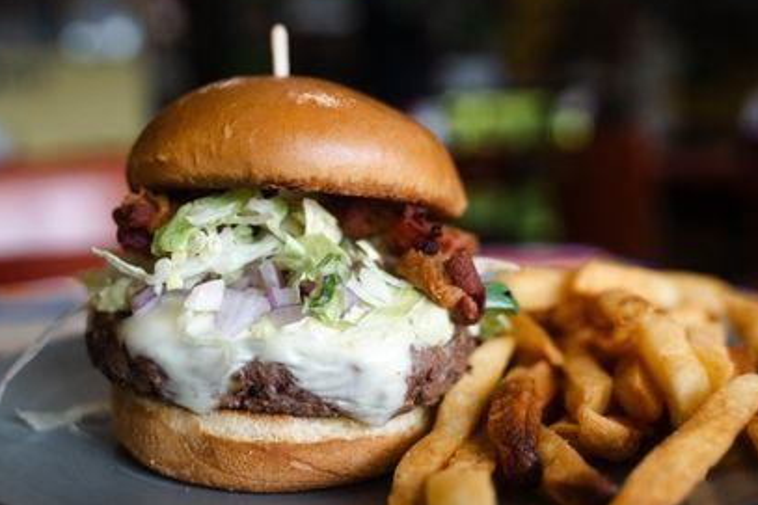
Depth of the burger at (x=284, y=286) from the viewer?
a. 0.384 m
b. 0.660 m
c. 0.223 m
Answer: a
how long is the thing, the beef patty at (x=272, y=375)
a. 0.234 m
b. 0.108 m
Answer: b
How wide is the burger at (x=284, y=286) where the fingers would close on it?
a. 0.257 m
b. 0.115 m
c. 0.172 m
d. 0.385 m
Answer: b
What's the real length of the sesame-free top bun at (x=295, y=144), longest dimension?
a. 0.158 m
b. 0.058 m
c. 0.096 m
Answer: c
